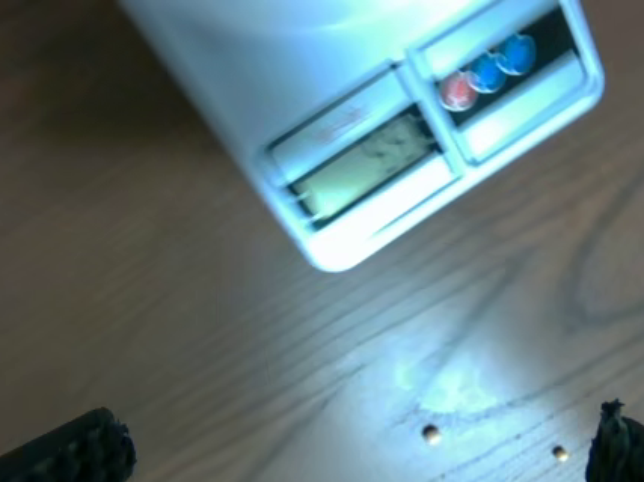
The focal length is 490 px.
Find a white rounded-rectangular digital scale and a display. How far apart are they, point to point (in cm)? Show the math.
White rounded-rectangular digital scale: pixel (371, 100), depth ≈ 19.8 cm
Display: pixel (395, 145), depth ≈ 20.5 cm
Gap across the image ≈ 1.9 cm
Depth gap = 20.5 − 19.8 = 0.7 cm
Distance = √(gap across the image² + depth gap²) = √(1.9² + 0.7²) = 2.0 cm
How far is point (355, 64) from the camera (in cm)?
19.3
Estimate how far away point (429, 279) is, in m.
0.24
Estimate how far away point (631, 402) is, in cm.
27.0
